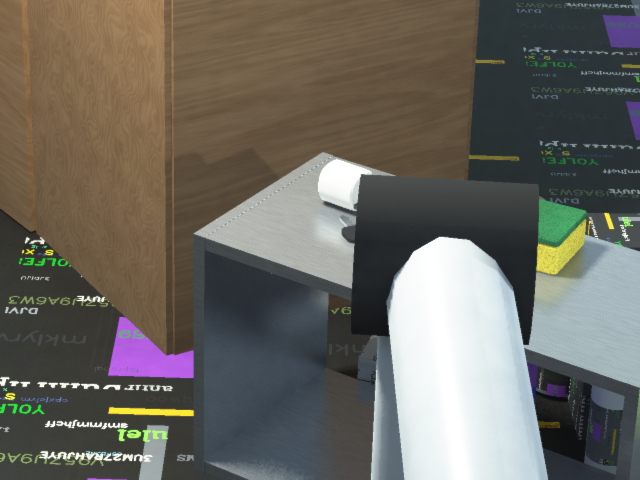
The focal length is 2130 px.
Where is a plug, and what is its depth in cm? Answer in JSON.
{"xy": [341, 184], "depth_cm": 187.4}
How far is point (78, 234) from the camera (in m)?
2.25
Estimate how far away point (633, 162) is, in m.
2.55
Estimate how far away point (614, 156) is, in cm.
256.7
